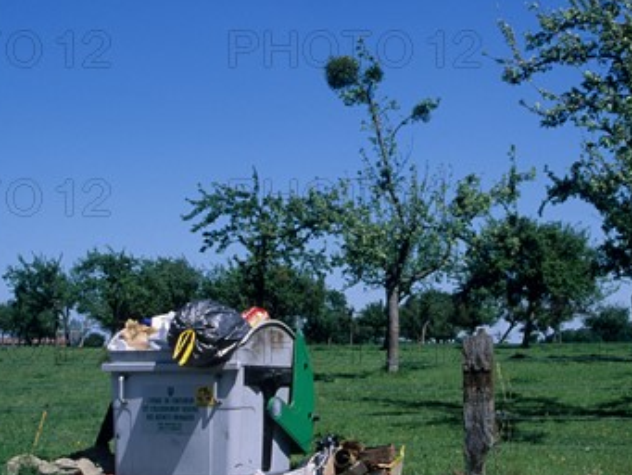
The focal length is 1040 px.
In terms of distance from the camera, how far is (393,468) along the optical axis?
9165 mm

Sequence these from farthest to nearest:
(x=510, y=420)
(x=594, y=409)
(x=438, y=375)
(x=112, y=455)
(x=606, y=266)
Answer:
(x=606, y=266) → (x=438, y=375) → (x=594, y=409) → (x=510, y=420) → (x=112, y=455)

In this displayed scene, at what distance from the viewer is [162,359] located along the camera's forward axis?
9.77 meters

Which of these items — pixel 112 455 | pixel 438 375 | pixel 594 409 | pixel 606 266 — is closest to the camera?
pixel 112 455

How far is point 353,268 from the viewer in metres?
35.0

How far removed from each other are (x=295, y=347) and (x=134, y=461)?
1.81 meters

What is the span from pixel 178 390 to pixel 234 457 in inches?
32.0

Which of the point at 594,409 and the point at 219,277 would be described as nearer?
the point at 594,409

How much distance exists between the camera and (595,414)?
1808cm

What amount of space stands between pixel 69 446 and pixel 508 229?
2511 cm

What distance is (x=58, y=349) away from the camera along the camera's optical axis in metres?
34.3

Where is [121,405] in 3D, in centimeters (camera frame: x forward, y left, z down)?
(997, 181, 157)

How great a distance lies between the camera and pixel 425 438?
1446 cm

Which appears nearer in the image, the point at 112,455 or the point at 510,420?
the point at 112,455

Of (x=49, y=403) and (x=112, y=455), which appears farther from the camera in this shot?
(x=49, y=403)

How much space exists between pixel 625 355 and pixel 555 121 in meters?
22.3

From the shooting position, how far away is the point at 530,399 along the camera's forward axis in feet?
67.6

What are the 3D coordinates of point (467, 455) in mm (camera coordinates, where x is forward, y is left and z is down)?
(8791, -1291, 1854)

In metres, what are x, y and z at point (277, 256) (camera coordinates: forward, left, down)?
(35.88, 1.31, 0.67)

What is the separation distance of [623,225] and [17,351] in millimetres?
25870

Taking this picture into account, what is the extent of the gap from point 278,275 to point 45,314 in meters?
44.9

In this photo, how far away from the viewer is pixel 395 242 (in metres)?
34.7

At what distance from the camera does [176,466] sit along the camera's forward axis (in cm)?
960
